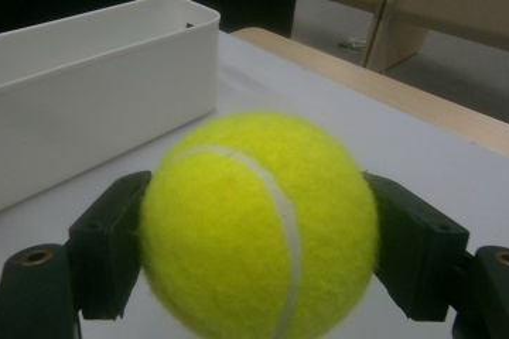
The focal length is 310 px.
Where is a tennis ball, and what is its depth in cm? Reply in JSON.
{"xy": [259, 236], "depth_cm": 6.5}
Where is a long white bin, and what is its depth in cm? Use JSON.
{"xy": [57, 92], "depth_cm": 20.8}
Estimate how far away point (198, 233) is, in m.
0.067
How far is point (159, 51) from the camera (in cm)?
24.1
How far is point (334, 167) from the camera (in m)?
0.074
